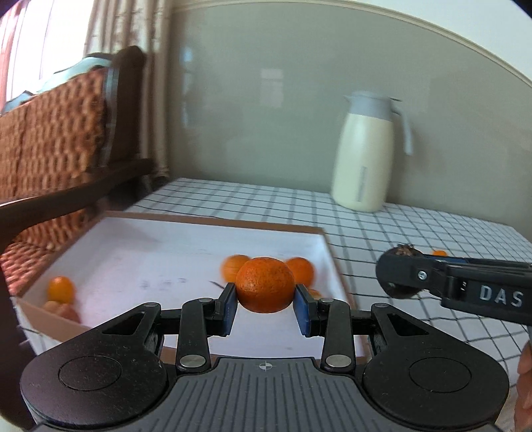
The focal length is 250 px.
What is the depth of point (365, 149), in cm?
47.7
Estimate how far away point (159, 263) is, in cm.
30.3
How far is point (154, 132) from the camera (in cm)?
62.2
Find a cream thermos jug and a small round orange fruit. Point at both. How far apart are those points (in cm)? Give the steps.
Cream thermos jug: at (364, 153), depth ≈ 47.9 cm
Small round orange fruit: at (265, 281), depth ≈ 13.3 cm
Offset across the image ≈ 28.2 cm
Depth offset = 47.9 - 13.3 = 34.6 cm
Straight-line distance = sqrt(offset across the image^2 + depth offset^2) = sqrt(28.2^2 + 34.6^2) = 44.6 cm
